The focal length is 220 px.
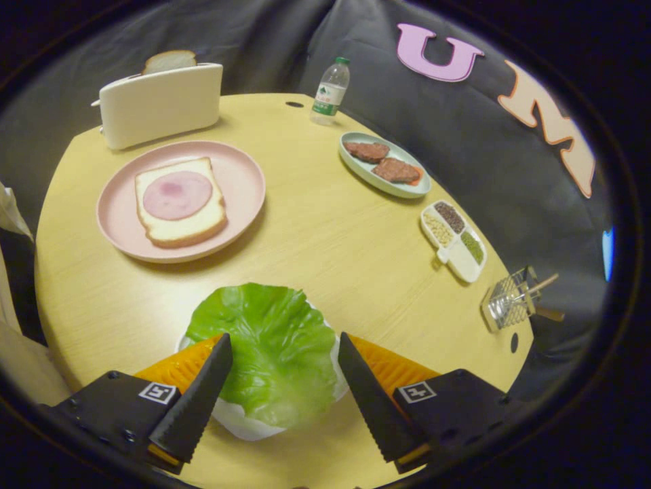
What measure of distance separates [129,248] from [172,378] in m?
0.17

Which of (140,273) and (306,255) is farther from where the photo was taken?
(306,255)

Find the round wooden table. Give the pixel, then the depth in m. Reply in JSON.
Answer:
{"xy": [329, 238], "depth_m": 0.277}

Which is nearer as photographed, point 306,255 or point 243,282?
point 243,282

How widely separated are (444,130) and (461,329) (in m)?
0.56

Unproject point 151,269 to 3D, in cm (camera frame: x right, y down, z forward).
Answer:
(-17.2, 2.8, 17.1)

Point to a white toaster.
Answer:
[161, 104]

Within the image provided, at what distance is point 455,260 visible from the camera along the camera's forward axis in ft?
1.02

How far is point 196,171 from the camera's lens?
0.23m

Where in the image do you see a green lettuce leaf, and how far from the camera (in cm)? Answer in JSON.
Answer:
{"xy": [270, 346], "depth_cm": 13.1}

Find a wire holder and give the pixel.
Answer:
[508,301]

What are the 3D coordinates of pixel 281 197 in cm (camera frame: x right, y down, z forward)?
(-5.8, -7.3, 29.1)

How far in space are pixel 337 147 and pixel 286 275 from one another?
34.4cm

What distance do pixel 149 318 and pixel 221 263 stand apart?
3.89 inches

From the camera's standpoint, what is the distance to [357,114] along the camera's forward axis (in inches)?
25.80

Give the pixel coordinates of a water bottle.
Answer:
(331, 91)

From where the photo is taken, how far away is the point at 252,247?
9.11 inches

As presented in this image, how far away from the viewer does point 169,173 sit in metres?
0.21

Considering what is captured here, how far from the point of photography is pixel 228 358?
0.12m

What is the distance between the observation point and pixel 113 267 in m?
0.15

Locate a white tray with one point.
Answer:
(244, 421)

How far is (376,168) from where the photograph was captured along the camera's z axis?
380 mm

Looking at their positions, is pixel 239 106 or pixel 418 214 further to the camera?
pixel 239 106
